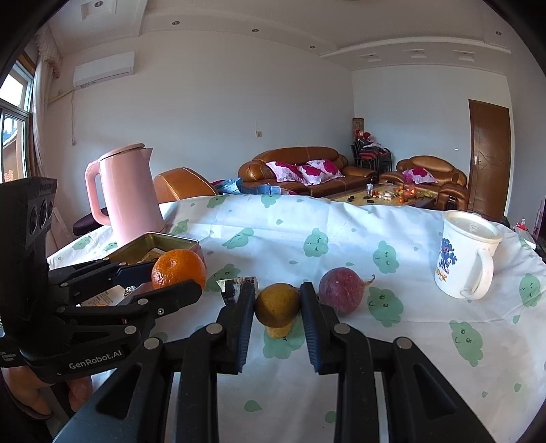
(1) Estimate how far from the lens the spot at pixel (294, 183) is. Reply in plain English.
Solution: In this image, the depth of the spot at pixel (294, 183) is roughly 2.290 meters.
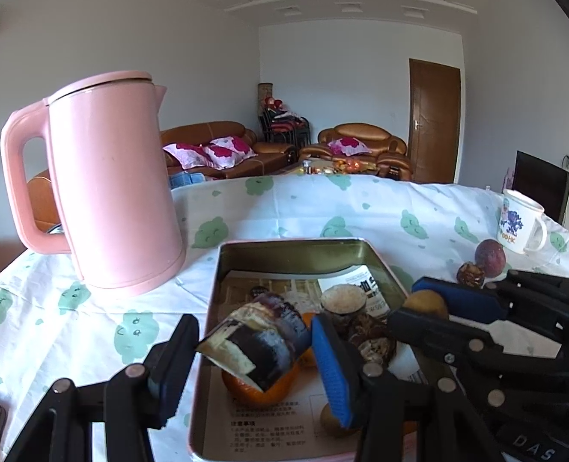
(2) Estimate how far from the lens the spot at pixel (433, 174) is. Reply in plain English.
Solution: In this image, the depth of the spot at pixel (433, 174) is roughly 3.785 meters.
